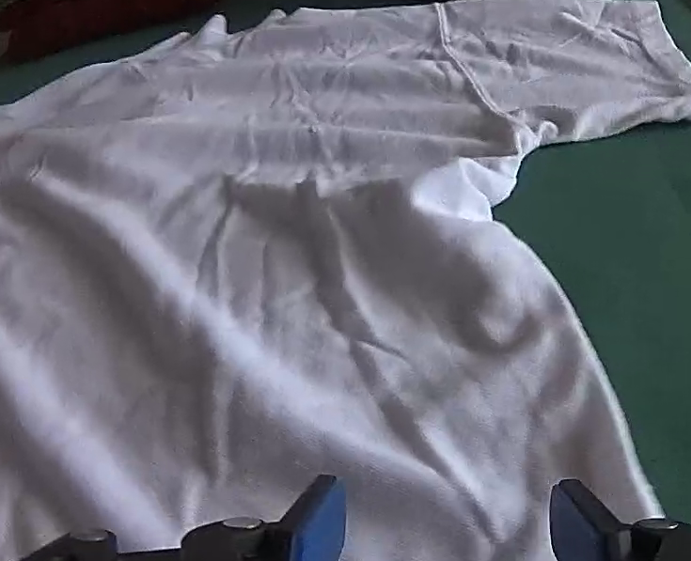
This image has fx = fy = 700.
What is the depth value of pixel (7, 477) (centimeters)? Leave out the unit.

21.8

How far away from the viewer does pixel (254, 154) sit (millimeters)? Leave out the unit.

357

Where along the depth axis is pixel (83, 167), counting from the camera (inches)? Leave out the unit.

14.7

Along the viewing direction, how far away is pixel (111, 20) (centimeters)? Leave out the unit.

66.5

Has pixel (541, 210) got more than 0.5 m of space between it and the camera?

no

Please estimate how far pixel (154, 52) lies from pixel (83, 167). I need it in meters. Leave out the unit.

0.207

